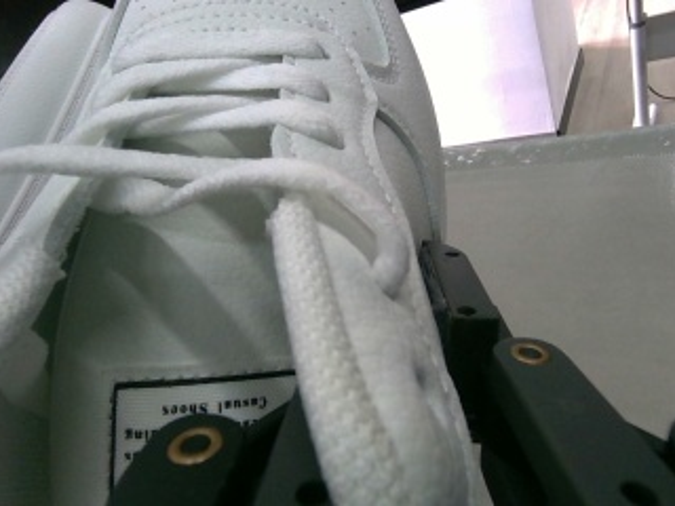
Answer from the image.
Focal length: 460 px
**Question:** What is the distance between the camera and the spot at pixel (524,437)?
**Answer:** Maybe 5.9 cm.

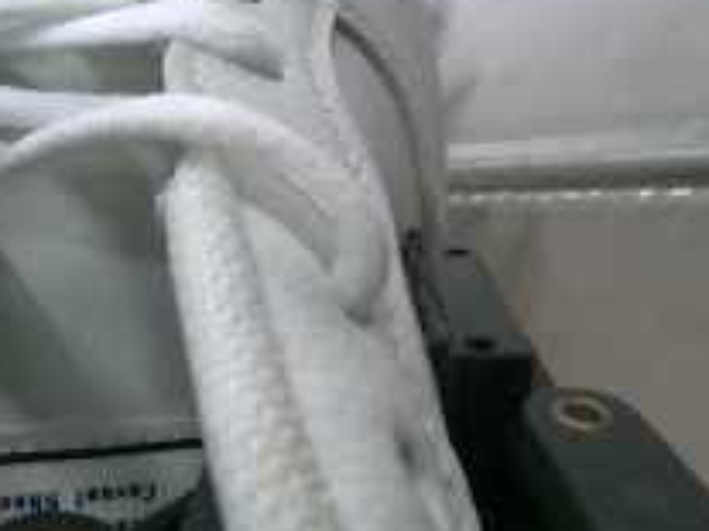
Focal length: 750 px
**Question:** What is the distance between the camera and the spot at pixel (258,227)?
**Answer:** Maybe 7.4 cm.

